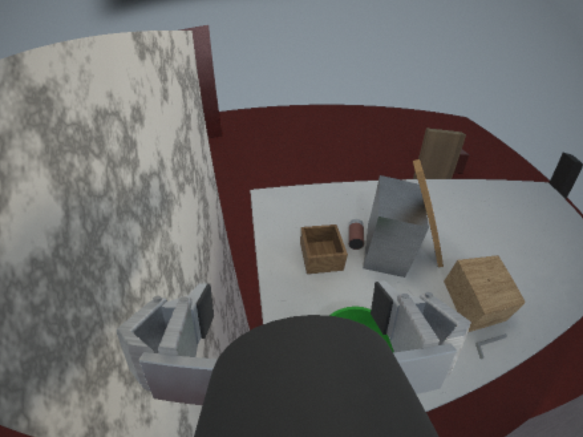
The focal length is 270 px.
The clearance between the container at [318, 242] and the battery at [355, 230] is 0.022 m.
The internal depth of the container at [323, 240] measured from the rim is 0.040 m.
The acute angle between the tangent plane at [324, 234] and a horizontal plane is 87°.
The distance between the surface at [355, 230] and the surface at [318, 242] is 0.081 m.
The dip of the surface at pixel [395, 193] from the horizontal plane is 0°.
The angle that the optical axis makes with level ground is 40°.
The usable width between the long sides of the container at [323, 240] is 0.062 m.
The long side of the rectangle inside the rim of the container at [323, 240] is 0.071 m.
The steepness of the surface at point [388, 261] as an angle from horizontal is 90°.
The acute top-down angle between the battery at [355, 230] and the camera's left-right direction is 81°.
